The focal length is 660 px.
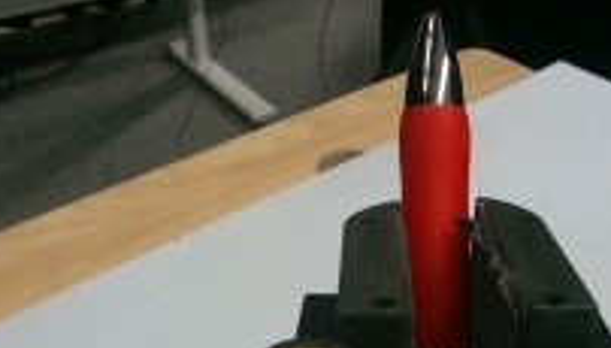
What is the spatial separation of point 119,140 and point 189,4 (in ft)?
1.373

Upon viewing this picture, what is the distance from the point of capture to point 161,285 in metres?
0.371

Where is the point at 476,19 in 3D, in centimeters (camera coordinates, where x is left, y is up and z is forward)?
(-38.0, 33.9, 145.8)

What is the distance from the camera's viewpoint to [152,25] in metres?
2.202

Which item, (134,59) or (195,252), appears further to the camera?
(134,59)

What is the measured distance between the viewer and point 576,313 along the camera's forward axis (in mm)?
70

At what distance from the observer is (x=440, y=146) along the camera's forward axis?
9.4cm

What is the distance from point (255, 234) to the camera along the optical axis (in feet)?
1.337

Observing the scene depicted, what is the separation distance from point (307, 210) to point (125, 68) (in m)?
1.651

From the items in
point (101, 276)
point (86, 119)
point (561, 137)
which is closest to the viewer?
point (101, 276)

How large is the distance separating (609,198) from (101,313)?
1.088ft

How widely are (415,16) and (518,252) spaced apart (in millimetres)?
1544

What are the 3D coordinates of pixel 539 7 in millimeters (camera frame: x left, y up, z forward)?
(-440, 311, 1223)

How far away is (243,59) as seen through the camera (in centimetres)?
203.4

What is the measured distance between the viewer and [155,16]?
2.259m

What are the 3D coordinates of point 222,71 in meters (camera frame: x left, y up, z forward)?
(0.222, 0.277, 1.874)

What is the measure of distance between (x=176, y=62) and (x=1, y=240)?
5.298 feet

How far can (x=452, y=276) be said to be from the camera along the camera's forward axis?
9.4 cm

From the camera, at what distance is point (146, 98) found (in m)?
1.830

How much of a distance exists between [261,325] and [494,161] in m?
0.222

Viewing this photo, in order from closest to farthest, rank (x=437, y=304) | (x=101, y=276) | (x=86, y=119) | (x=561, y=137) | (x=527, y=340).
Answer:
(x=527, y=340), (x=437, y=304), (x=101, y=276), (x=561, y=137), (x=86, y=119)

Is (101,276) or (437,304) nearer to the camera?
(437,304)

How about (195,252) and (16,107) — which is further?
(16,107)
